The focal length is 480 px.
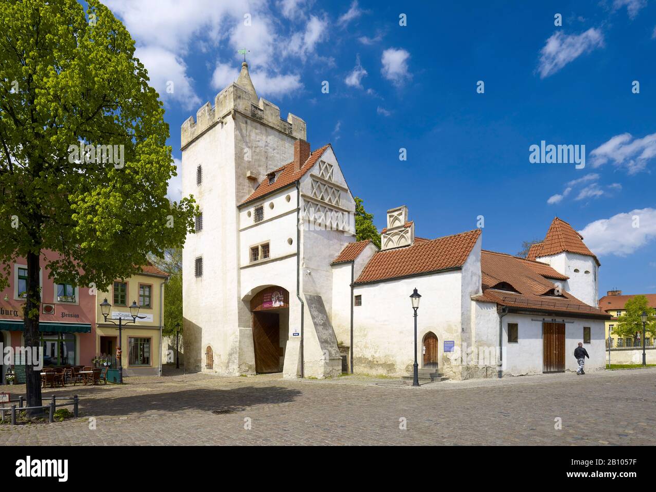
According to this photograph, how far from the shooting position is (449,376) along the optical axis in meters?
20.6

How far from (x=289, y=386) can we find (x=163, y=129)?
38.1ft

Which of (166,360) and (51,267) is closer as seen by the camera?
(51,267)

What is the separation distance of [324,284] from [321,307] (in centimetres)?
142

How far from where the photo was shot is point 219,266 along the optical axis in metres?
29.8

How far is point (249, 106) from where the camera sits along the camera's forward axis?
2981cm

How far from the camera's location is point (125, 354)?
29368 millimetres

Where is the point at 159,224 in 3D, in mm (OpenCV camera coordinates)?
(-4316, -558, 12223)

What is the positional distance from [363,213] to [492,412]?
27.3 meters

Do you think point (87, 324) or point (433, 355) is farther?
point (87, 324)

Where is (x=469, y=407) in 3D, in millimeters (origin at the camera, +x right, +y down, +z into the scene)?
(3647, 4174, 12337)

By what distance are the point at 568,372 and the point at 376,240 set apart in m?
16.7

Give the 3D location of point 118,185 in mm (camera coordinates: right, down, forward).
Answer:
(-5072, -1455, 11556)

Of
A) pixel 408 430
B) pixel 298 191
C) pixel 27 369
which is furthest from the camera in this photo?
pixel 298 191

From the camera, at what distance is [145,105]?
13.0m

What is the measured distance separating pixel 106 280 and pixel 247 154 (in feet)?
56.8

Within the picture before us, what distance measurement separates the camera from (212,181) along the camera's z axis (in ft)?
101

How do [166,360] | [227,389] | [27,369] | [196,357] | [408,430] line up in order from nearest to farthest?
[408,430], [27,369], [227,389], [196,357], [166,360]

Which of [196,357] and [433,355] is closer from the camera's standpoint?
[433,355]

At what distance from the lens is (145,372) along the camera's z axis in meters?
29.8

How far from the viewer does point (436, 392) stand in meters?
16.5

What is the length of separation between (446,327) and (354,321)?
578 centimetres

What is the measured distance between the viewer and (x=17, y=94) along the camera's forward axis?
11607 mm
